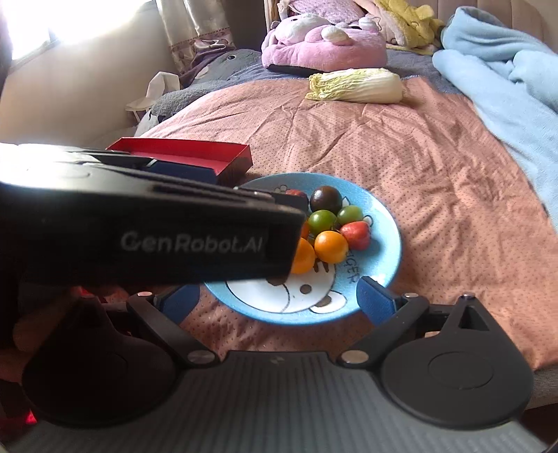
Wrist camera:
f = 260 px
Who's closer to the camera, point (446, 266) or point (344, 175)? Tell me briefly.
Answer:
Point (446, 266) is nearer the lens.
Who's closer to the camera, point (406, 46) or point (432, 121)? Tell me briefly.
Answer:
Point (432, 121) is nearer the lens.
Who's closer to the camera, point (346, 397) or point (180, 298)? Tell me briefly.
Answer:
Point (346, 397) is nearer the lens.
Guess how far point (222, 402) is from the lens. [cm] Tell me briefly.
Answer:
I'd say 4.1 centimetres.
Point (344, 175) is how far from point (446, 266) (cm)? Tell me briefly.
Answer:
Looks like 17.8 centimetres.
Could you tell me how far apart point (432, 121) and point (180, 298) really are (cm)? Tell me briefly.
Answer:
About 49.9 centimetres.
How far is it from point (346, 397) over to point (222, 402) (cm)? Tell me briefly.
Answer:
2.5 centimetres or so.
